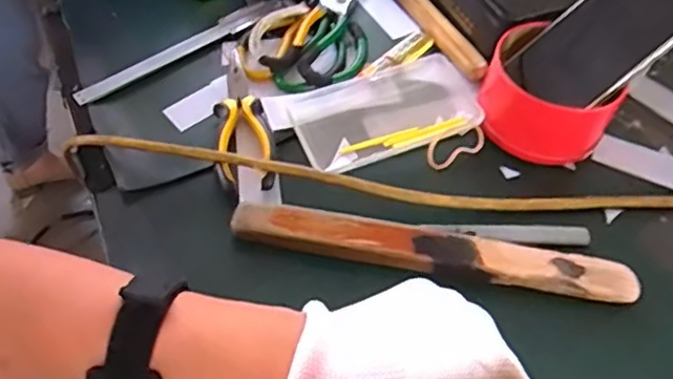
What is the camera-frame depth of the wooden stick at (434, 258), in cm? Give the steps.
Opposite edges: (233, 216), (640, 290)
Real size across the line of sight ≈ 29.5 cm
Apparent size = √((640 − 233)² + (290 − 216)²) = 414 px
Focal length ≈ 630 px
Depth = focal length × real size ÷ apparent size = 630 × 29.5 ÷ 414 = 44.9 cm
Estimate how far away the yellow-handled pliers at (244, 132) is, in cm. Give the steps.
Opposite edges: (228, 42), (252, 203)
Real size across the line of sight ≈ 13.9 cm
Apparent size = √((252 − 228)² + (203 − 42)²) = 163 px
Depth = focal length × real size ÷ apparent size = 630 × 13.9 ÷ 163 = 53.7 cm
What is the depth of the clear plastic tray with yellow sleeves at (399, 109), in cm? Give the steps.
Opposite edges: (302, 148), (476, 84)
Real size across the line of sight ≈ 16.0 cm
Apparent size = √((476 − 302)² + (148 − 84)²) = 185 px
Depth = focal length × real size ÷ apparent size = 630 × 16.0 ÷ 185 = 54.5 cm
